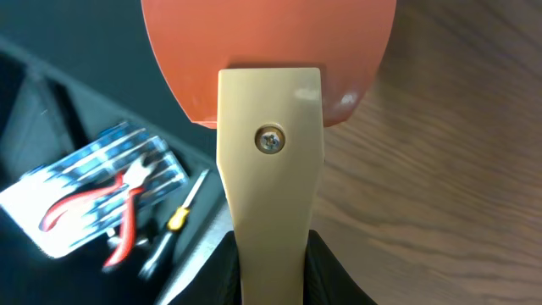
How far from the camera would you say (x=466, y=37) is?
22.0 centimetres

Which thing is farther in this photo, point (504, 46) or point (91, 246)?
point (91, 246)

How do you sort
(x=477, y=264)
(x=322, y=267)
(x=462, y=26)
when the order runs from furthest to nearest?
(x=477, y=264) → (x=462, y=26) → (x=322, y=267)

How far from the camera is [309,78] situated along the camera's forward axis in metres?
0.079

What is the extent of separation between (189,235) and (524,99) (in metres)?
0.323

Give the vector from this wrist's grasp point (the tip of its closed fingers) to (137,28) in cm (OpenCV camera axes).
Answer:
(-7.9, -10.9, 7.1)

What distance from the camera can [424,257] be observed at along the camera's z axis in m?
0.276

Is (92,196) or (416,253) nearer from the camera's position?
(92,196)

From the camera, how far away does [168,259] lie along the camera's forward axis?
0.268m

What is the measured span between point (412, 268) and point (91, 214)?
1.007 feet

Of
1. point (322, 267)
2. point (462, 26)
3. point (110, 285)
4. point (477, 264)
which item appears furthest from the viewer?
point (477, 264)

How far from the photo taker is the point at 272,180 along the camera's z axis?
0.079m

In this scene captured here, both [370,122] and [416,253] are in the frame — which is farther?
[416,253]

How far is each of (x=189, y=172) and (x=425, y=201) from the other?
22.2cm

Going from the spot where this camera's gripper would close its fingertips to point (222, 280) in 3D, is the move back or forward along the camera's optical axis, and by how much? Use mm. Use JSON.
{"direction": "back", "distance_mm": 32}

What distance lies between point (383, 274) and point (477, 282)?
3.91 inches

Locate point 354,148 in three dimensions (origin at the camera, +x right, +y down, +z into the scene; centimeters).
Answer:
(7.7, -0.2, 24.6)

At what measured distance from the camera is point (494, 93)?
0.232 meters

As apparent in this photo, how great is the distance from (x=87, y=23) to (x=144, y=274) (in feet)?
0.729

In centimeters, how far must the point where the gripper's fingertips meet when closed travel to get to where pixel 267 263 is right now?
1.5

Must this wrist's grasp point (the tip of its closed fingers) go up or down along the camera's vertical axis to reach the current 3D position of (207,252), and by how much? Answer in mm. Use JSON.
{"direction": "down", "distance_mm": 68}

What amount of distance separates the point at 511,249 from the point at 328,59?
32.0cm

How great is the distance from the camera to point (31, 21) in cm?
15.1

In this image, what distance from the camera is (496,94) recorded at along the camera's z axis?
0.760ft

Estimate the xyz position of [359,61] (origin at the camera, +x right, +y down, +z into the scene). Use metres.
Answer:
(0.028, -0.028, 0.084)

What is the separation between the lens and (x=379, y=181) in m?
0.254

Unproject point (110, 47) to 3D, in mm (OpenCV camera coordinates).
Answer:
(-94, -62, 162)
